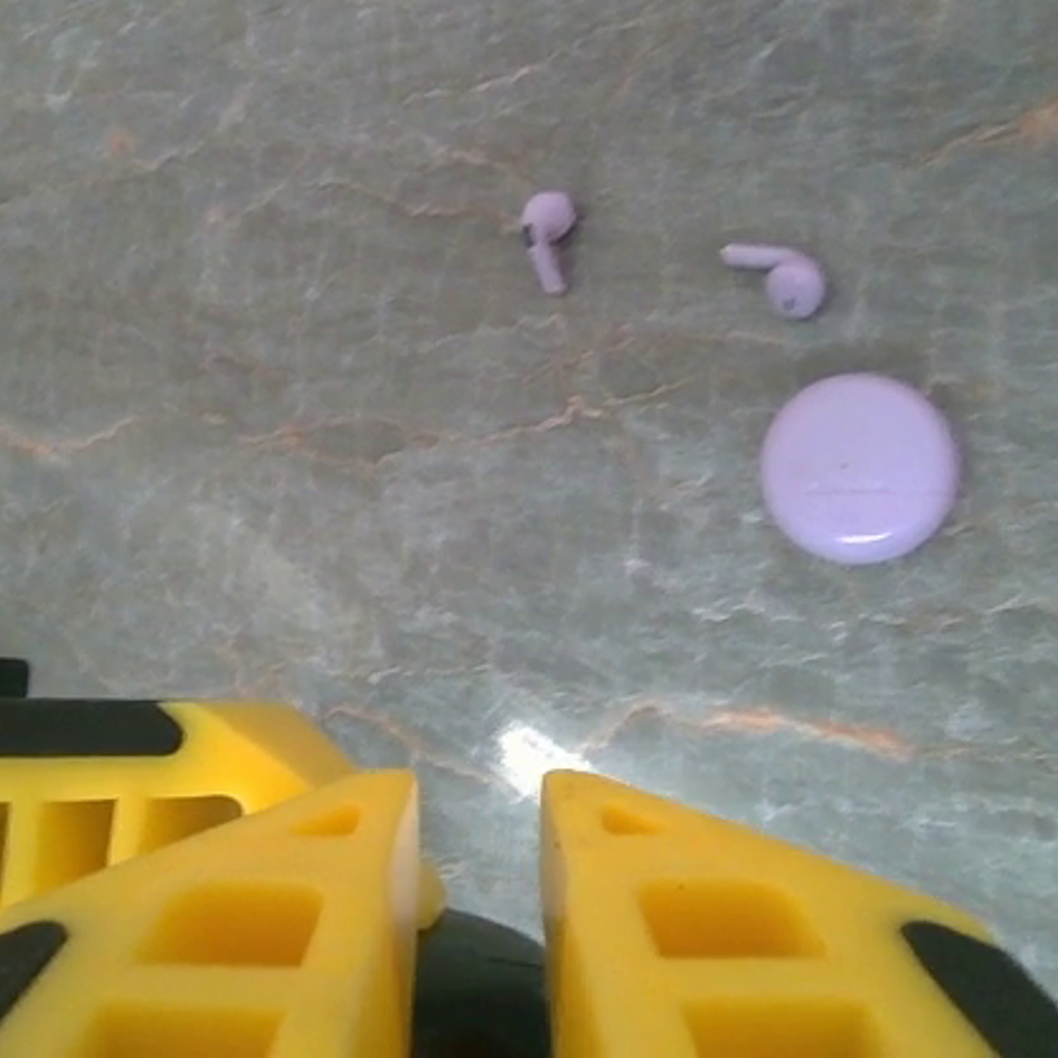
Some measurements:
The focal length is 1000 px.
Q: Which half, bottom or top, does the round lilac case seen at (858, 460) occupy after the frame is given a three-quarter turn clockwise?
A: Top
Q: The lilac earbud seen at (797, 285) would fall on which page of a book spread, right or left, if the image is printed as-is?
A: Right
